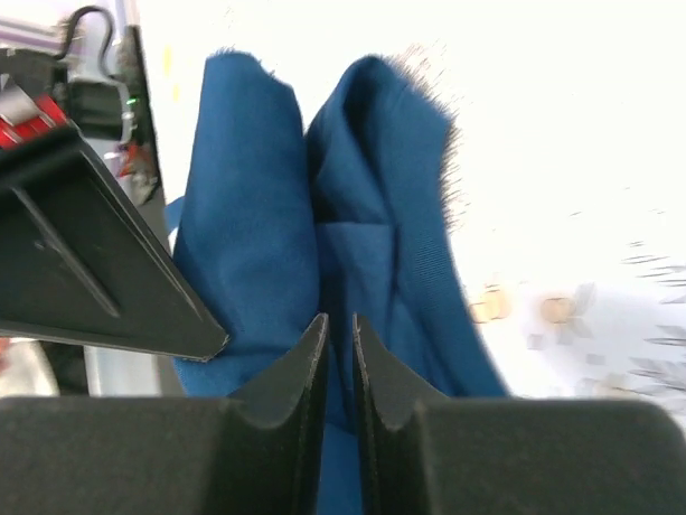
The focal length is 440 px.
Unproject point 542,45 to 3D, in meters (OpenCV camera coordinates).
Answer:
(0.068, -0.072, 0.150)

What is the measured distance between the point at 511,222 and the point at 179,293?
0.121 m

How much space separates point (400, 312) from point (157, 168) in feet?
1.206

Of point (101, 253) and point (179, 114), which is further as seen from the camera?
point (179, 114)

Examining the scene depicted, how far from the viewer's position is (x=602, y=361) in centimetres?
14.0

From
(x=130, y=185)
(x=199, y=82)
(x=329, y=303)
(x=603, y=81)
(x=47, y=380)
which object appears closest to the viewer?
(x=603, y=81)

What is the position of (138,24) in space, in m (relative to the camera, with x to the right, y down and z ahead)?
(-0.226, -0.257, 0.486)

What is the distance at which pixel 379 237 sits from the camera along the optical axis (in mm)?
196

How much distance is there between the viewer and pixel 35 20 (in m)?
0.677

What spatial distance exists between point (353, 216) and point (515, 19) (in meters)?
0.099

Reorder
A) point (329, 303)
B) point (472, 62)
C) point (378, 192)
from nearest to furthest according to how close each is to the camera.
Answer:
point (472, 62), point (378, 192), point (329, 303)

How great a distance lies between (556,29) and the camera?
0.146 metres

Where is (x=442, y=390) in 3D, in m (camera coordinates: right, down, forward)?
(0.042, 0.056, 0.185)

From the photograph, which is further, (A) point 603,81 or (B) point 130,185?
(B) point 130,185

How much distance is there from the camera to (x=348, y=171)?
19.6 centimetres

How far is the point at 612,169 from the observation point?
5.33 inches

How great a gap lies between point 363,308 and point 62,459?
17.7 cm

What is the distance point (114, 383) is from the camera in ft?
2.254

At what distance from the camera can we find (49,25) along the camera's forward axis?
0.691m

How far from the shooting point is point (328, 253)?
21.1 cm

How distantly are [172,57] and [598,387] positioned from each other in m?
0.429

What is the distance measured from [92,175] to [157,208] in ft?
1.148

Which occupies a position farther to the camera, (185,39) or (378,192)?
(185,39)
